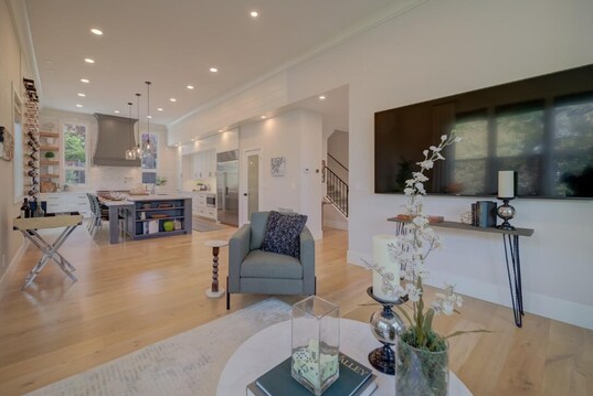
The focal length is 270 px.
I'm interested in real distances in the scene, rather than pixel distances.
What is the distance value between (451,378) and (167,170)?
10.8m

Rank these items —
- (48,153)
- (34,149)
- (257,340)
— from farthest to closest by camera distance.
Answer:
(48,153), (34,149), (257,340)

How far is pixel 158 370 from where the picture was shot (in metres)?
1.63

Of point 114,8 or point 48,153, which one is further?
point 48,153

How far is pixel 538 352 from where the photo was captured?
2.05 meters

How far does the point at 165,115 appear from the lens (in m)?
8.61

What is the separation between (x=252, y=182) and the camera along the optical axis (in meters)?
6.66

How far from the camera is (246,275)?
2.41 meters

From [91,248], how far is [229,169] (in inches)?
152

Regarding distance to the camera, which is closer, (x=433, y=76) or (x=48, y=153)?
(x=433, y=76)

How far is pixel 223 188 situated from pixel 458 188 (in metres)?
6.09

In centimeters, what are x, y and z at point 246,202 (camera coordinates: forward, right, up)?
(686, -133, -12)

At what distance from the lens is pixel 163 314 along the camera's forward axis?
7.66 ft

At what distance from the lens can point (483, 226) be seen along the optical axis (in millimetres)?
2670

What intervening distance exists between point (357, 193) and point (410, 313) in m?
2.13

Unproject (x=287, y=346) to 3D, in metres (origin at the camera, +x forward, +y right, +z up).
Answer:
(1.27, -0.05, -0.72)

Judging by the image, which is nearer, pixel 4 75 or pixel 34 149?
pixel 4 75

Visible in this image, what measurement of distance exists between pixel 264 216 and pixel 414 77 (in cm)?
252

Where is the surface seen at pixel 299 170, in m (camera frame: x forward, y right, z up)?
(5.47, 0.03, 0.56)

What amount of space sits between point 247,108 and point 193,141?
12.4 ft

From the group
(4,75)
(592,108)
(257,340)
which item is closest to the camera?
(257,340)

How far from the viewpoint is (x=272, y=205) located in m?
6.13

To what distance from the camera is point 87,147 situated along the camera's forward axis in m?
8.35
